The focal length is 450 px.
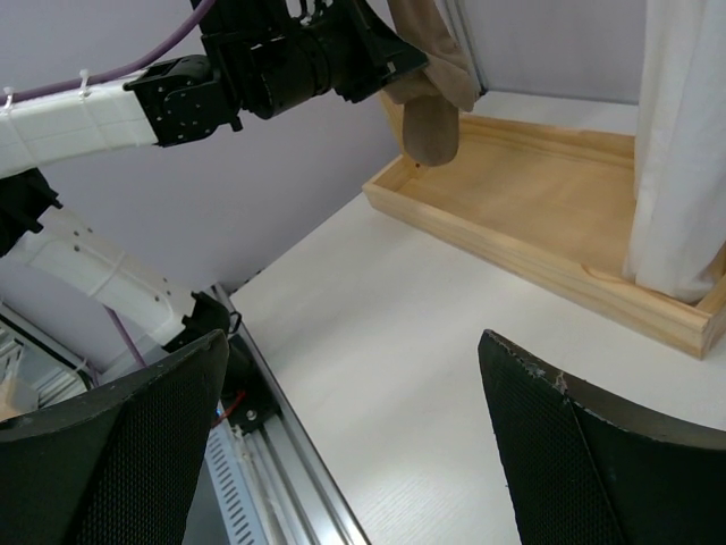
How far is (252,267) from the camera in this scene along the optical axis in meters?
0.935

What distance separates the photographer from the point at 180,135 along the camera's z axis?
39.2cm

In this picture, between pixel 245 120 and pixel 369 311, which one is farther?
pixel 245 120

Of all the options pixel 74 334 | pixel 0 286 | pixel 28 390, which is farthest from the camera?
pixel 28 390

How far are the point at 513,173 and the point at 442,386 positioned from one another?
38.9 centimetres

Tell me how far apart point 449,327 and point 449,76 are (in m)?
0.294

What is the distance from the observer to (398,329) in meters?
0.600

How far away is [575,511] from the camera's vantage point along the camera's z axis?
0.083 metres

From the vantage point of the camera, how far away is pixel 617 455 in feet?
0.227

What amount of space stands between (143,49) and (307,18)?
1.365ft

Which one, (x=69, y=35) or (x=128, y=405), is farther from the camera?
(x=69, y=35)

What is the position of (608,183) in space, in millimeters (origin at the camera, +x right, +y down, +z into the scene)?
(337, -128, 605)

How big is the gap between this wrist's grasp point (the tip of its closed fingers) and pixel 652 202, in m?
0.316

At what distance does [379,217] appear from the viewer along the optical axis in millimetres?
812

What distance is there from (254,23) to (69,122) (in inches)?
7.31

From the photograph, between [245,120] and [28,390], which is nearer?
[245,120]

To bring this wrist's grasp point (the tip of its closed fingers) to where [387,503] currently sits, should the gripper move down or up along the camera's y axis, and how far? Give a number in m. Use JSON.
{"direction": "down", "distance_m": 0.208}

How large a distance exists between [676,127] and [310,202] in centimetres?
73.3

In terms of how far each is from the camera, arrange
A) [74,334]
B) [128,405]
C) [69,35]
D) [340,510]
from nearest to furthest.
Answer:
[128,405], [340,510], [69,35], [74,334]

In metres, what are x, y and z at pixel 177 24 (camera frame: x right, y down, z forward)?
(-0.292, -0.396, 0.692)

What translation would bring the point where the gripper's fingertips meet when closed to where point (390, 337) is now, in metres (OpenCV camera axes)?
(0.041, 0.062, 0.448)

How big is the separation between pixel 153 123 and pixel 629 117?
685 millimetres

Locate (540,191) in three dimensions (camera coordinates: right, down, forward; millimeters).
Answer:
(264, -126, 658)

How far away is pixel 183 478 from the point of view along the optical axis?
0.110 metres

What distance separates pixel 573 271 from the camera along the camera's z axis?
1.584 ft

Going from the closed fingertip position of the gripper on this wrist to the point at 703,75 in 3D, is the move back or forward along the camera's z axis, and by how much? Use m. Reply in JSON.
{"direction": "forward", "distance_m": 0.099}

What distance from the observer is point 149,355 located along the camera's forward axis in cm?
82.7
